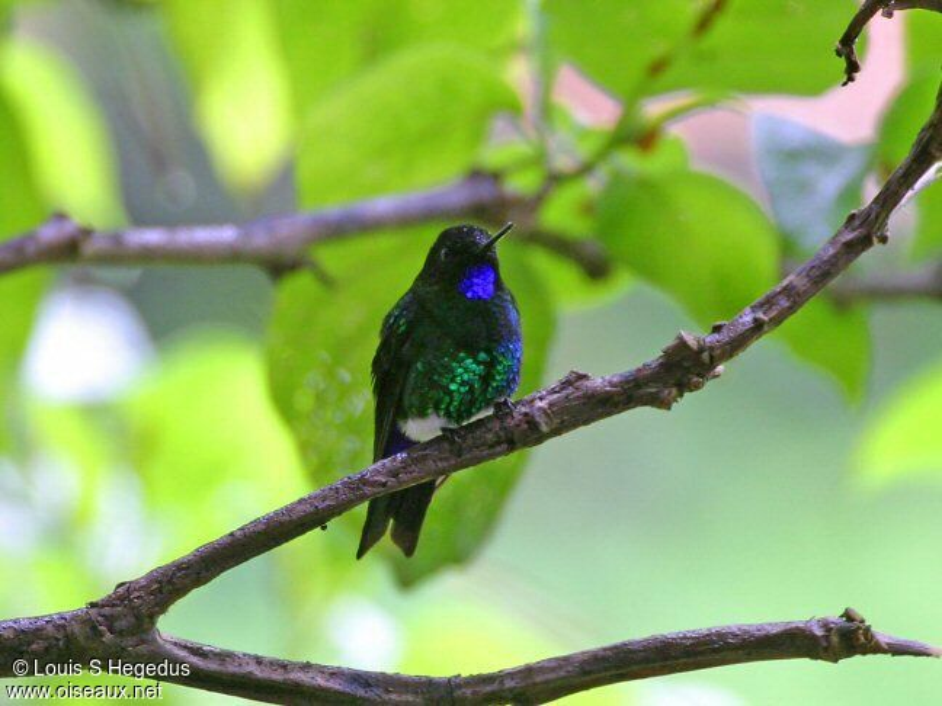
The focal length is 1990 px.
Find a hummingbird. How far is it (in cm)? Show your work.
Location: (441, 366)
Endpoints: (362, 555), (484, 230)
Size in pixels = √((484 - 362)² + (555 - 230)²) = 347 px
Real size ≈ 8.6 cm
Depth = focal length × real size / size in pixels = 1990 × 8.6 / 347 = 49.3 cm
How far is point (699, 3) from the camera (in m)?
0.559
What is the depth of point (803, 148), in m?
0.594
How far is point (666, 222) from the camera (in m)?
0.584
